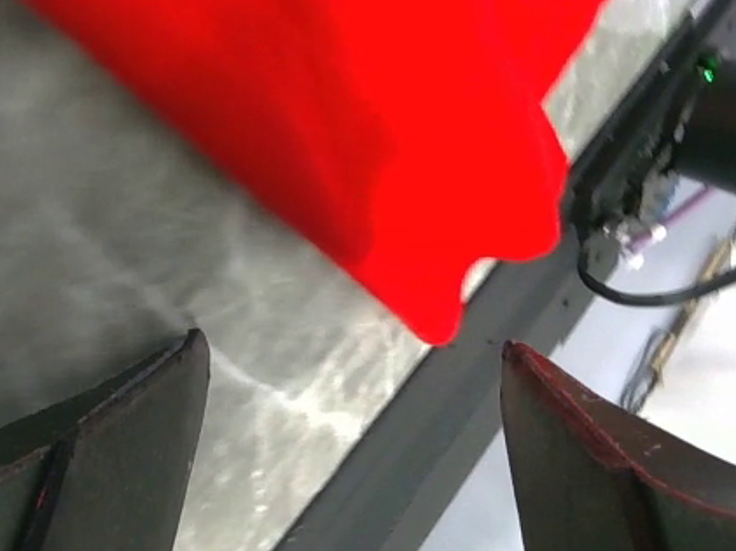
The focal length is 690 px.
How far is it, along the gripper's heading, from the fingertips to the red cloth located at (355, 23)?
[A] 0.049 metres [B] 0.025 metres [C] 0.006 metres [D] 0.012 metres
-> A
